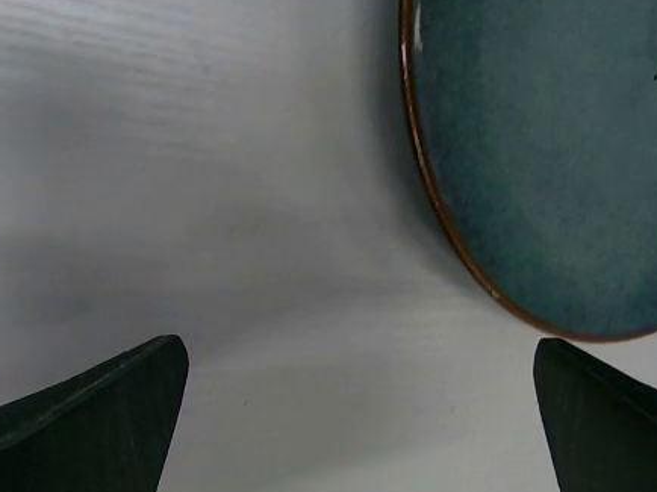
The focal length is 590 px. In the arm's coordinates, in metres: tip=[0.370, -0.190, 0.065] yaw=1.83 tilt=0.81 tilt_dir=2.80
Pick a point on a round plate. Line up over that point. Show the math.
Round plate: pixel (630, 108)
Going straight down, the gripper lands at: (290, 305)
Error right in the image ~ 0.135 m
Error up in the image ~ 0.063 m
Image right, in the arm's axes = (cos(yaw), sin(yaw)) = (cos(1.83), sin(1.83)) = (-0.256, 0.967)
Image up, in the arm's axes = (-sin(yaw), cos(yaw)) = (-0.967, -0.256)
Move = error right * image right + error up * image up = 0.135 * (-0.256, 0.967) + 0.063 * (-0.967, -0.256) = (-0.095, 0.114) m
Goal = tip + move = (0.370, -0.190) + (-0.095, 0.114) = (0.275, -0.076) m
Length of the move = sqrt((-0.095)**2 + 0.114**2) = 0.148 m
Lined up before the move (within 0.02 m)? 0.148 >= 0.02, so no
